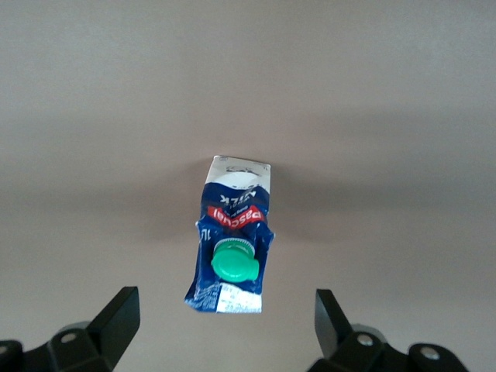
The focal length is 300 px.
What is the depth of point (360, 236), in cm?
42.8
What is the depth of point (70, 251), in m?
0.45
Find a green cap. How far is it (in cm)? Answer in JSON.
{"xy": [235, 263], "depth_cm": 21.7}
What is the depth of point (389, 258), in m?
0.44
